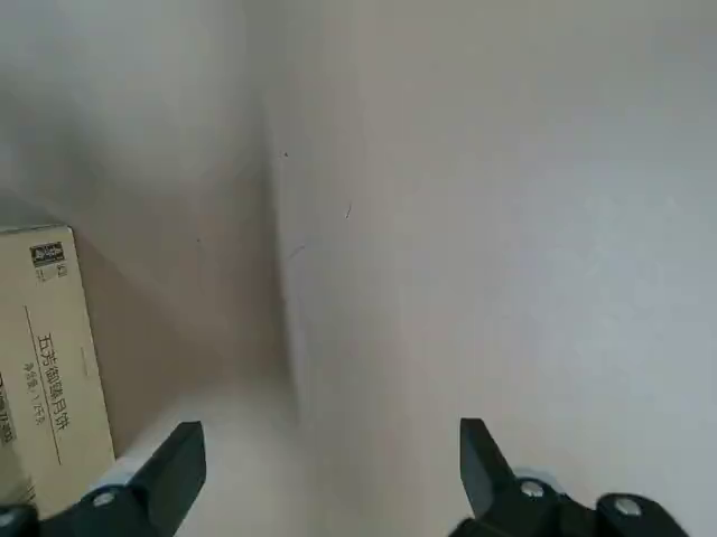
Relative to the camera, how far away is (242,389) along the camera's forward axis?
1.907 feet

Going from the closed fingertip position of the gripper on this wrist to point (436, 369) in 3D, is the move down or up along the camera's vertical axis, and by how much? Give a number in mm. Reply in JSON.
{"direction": "down", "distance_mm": 73}

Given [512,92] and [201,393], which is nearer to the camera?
[512,92]

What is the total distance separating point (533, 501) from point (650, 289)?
0.526 meters

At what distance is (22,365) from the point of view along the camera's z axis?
45.8cm

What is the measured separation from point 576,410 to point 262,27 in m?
0.601

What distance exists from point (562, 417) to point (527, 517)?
54.2 cm

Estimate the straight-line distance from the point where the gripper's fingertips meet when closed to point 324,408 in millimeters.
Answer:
445

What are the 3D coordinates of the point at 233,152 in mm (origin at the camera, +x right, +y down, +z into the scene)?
(-151, -141, 517)

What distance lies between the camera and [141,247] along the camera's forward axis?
21.63 inches

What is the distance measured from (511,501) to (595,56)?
51.9 cm

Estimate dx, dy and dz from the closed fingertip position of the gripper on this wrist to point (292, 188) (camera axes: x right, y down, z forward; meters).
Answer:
(-0.072, -0.153, 0.365)

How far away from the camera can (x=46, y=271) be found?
495mm

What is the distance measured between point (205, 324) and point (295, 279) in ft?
0.448

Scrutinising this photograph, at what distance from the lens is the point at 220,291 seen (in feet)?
1.819

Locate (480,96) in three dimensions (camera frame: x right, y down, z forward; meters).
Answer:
(0.135, -0.195, 0.484)

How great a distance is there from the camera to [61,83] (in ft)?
1.685

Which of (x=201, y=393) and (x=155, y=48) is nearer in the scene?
(x=155, y=48)

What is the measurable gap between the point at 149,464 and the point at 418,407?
489 millimetres

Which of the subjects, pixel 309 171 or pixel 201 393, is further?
pixel 201 393

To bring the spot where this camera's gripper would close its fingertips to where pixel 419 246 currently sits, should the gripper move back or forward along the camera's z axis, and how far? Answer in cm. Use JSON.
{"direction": "forward", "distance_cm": 36.9}

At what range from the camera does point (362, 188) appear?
51.5cm

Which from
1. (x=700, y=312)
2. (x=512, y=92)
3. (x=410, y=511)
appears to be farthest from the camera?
(x=410, y=511)

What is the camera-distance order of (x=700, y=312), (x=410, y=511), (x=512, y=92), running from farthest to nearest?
(x=410, y=511) > (x=700, y=312) > (x=512, y=92)

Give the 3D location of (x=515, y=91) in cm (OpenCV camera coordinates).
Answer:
(17.4, -20.0, 48.0)

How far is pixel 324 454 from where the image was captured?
594mm

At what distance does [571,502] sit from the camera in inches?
4.18
